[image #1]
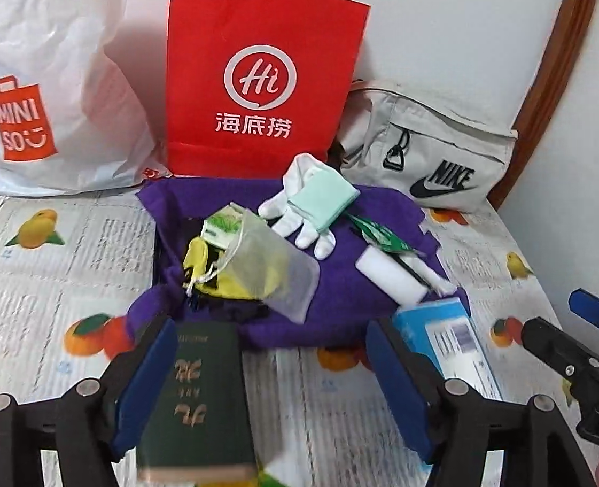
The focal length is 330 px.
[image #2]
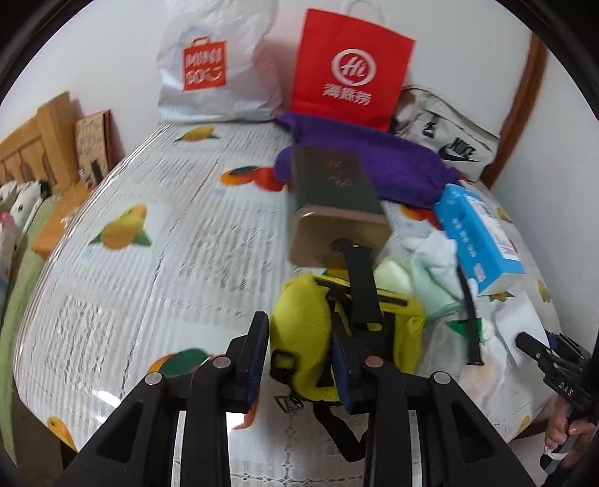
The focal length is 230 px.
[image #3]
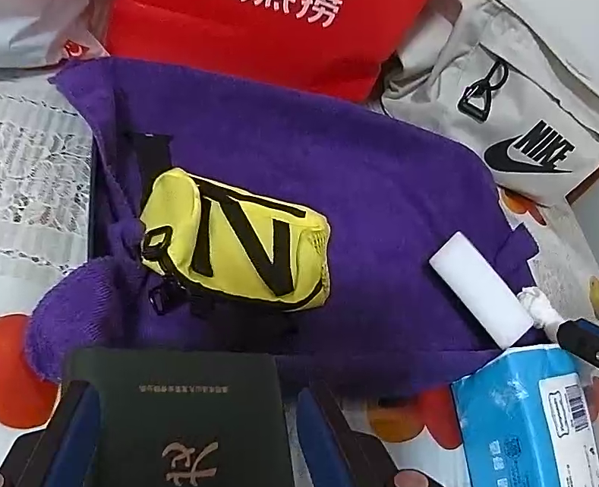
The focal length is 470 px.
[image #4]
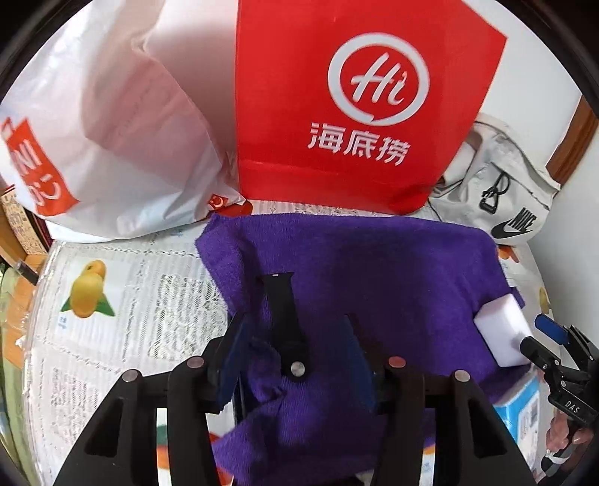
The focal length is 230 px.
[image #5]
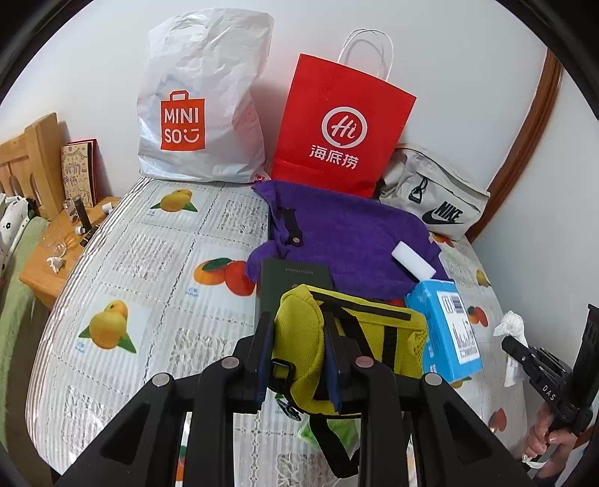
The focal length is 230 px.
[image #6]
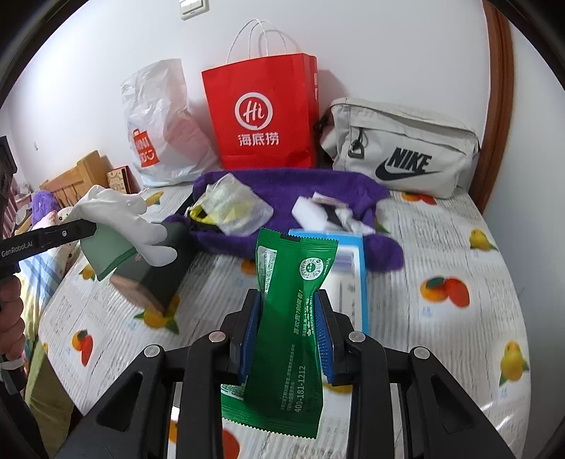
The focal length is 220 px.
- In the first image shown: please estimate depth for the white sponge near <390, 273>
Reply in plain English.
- The distance between the camera and the white sponge near <390, 273> comes out to 13.4 inches.
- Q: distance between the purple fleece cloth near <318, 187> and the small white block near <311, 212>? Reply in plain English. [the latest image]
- As the crow flies, the purple fleece cloth near <318, 187> to the small white block near <311, 212> is 5.8 inches.
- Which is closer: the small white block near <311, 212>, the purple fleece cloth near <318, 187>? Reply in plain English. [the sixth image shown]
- Comparing the small white block near <311, 212> and the purple fleece cloth near <318, 187>, the smaller distance from the camera belongs to the small white block.
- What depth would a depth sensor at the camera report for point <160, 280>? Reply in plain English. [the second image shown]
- The z-distance from the camera to point <160, 280> is 6.7 inches.
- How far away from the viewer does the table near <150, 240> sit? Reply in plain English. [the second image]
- From the lens, the table near <150, 240> is about 7.5 inches away.
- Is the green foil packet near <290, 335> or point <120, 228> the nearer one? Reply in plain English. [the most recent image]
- When the green foil packet near <290, 335> and point <120, 228> are compared by distance to the camera, the closer is the green foil packet near <290, 335>.
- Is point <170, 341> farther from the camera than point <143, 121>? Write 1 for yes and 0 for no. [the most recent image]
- 0
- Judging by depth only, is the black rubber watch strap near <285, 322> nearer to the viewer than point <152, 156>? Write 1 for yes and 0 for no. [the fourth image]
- 0
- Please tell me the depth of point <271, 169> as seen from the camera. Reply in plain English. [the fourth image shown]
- The z-distance from the camera to point <271, 169> is 8.5 inches.
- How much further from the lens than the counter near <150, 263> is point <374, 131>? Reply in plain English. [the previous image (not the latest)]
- Point <374, 131> is more remote from the camera than the counter near <150, 263> by 4.0 inches.
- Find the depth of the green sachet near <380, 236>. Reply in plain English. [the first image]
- The green sachet near <380, 236> sits 14.9 inches from the camera.
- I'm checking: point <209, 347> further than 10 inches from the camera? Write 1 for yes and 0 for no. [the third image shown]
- 0
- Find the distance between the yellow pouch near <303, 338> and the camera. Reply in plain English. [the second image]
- Looking through the camera, the yellow pouch near <303, 338> is about 4.1 inches away.
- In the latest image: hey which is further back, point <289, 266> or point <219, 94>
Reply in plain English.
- Of point <289, 266> and point <219, 94>, the one with the larger depth is point <219, 94>.
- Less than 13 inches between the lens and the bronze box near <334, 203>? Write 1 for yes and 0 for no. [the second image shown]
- 1
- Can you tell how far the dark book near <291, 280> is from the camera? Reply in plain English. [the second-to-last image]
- The dark book near <291, 280> lies at roughly 9.3 inches from the camera.
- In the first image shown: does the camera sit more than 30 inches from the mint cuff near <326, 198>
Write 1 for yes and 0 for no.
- 0
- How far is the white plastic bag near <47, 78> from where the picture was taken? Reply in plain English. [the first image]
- The distance between the lens and the white plastic bag near <47, 78> is 8.5 inches.
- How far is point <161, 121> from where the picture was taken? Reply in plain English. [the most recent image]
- The estimated depth of point <161, 121> from the camera is 14.4 inches.
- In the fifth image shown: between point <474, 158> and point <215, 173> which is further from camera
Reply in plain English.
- Between point <474, 158> and point <215, 173>, the one lying at greater depth is point <474, 158>.
